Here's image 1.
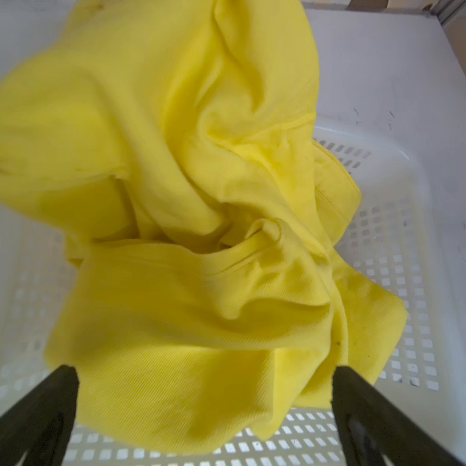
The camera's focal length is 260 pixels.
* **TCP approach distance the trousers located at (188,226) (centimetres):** 10.8
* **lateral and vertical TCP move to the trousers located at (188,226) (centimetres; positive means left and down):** (1.2, -0.6)
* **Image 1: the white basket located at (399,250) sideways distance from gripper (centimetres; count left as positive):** -19.6
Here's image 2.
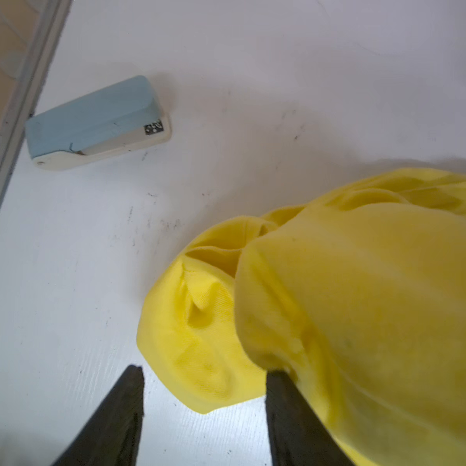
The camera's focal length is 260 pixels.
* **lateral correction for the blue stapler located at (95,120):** left
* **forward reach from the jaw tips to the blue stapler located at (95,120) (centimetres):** 20.8
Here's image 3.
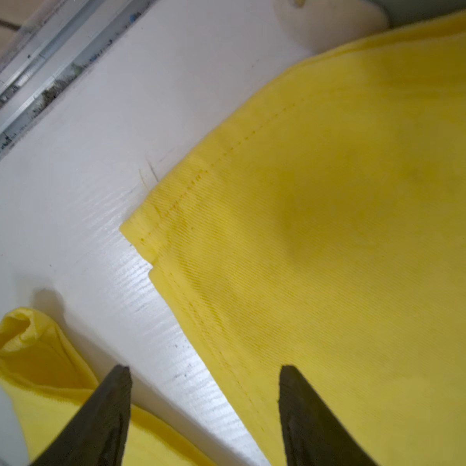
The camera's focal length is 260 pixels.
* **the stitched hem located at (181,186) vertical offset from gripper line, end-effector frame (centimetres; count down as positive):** -4.9
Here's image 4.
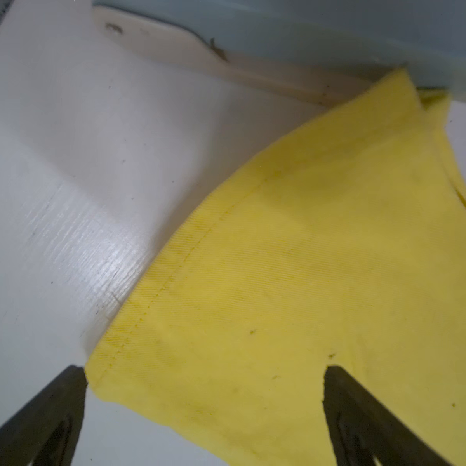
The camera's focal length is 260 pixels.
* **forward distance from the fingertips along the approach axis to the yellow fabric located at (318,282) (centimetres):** 5.6
